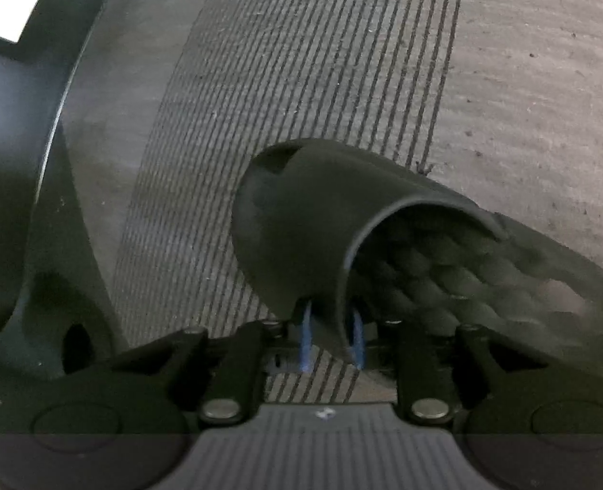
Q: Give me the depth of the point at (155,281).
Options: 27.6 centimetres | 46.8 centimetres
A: 27.6 centimetres
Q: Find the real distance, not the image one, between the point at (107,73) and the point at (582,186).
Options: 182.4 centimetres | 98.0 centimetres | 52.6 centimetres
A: 52.6 centimetres
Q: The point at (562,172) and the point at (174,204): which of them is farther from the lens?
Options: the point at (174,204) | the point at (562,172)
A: the point at (174,204)
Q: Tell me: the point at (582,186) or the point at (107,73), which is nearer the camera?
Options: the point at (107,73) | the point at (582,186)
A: the point at (582,186)
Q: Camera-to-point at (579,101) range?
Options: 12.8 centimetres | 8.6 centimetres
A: 12.8 centimetres
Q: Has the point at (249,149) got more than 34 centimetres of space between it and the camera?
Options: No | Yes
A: No
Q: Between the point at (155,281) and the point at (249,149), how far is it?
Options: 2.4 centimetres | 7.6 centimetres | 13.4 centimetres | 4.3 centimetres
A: 13.4 centimetres
